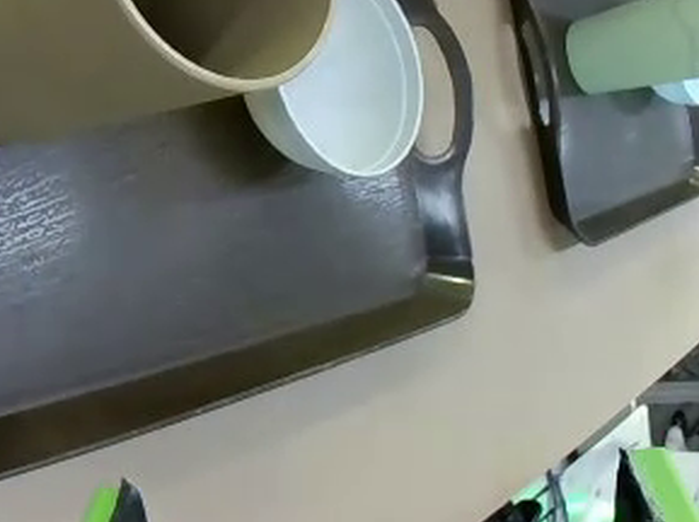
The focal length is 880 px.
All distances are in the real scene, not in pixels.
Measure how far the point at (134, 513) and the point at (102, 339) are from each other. I get 10.1 inches.
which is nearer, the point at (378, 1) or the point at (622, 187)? The point at (378, 1) is closer.
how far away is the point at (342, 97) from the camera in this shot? I'd estimate 18.4 inches.
